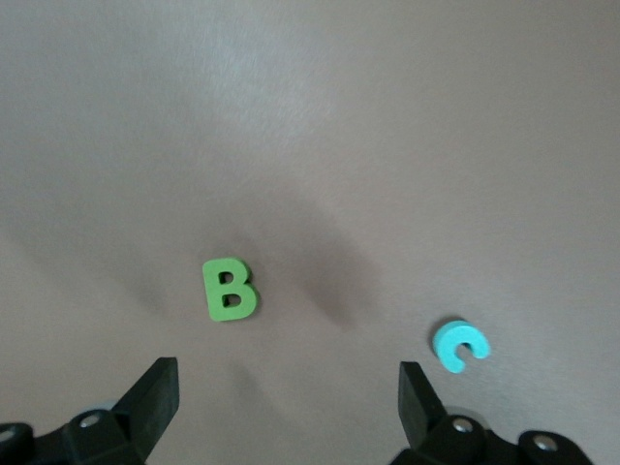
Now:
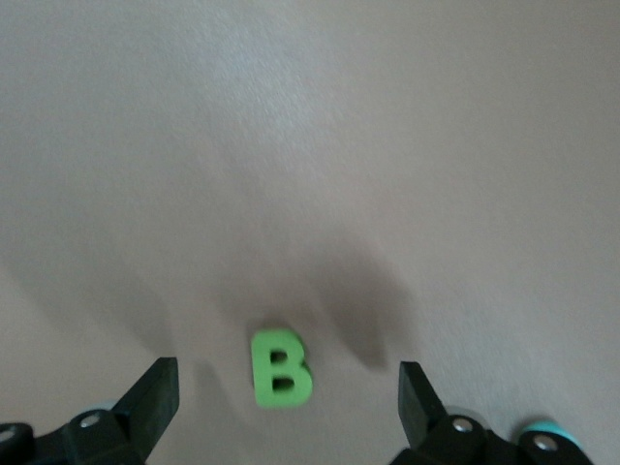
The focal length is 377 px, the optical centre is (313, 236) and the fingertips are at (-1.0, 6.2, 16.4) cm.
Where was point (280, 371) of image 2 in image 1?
[228, 290]
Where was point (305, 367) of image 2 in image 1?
[250, 286]
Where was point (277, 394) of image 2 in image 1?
[227, 309]
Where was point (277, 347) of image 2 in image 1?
[225, 270]
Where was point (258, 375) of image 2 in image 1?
[210, 294]
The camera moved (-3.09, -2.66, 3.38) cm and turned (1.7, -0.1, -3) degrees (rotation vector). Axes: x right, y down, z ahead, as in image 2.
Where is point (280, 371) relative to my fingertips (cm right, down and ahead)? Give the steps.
In image 1: (228, 290)
Lens distortion: small
Corrected for the turn = (228, 290) rotated by (-1.7, 0.1, 3) degrees = (225, 297)
Disparity in y = 297 − 371 = -74 px
Pixels from centre = 297 − 236 = 61 px
Depth = (focal length × move down − pixels from centre × move ahead) / disparity = (377 × (-2.66) − 61 × 3.38) / (-74) = (-1002.82 − 206.18) / (-74) = -1209 / (-74) = 16.3 cm
Right of the camera = (x − centre x) × depth / focal length = (280 − 313) × 16.3 / 377 = -1.4 cm
Down from the camera = (y − centre y) × depth / focal length = (371 − 236) × 16.3 / 377 = 5.8 cm
Offset = (right, down, depth) − fingertips = (-1.4, 5.8, 16.3) − (-1.0, 6.2, 16.4) = (-0.4, -0.4, -0.1) cm
Between the fingers? yes
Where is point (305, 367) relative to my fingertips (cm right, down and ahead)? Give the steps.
In image 1: (250, 286)
Lens distortion: small
Corrected for the turn = (250, 286) rotated by (-1.7, 0.1, 3) degrees = (248, 294)
Disparity in y = 294 − 367 = -73 px
Pixels from centre = 294 − 236 = 58 px
Depth = (focal length × move down − pixels from centre × move ahead) / disparity = (377 × (-2.66) − 58 × 3.38) / (-73) = (-1002.82 − 196.04) / (-73) = -1198.86 / (-73) = 16.4 cm
Right of the camera = (x − centre x) × depth / focal length = (305 − 313) × 16.4 / 377 = -0.3 cm
Down from the camera = (y − centre y) × depth / focal length = (367 − 236) × 16.4 / 377 = 5.7 cm
Offset = (right, down, depth) − fingertips = (-0.3, 5.7, 16.4) − (-1.0, 6.2, 16.4) = (0.7, -0.5, 0.0) cm
Between the fingers? yes
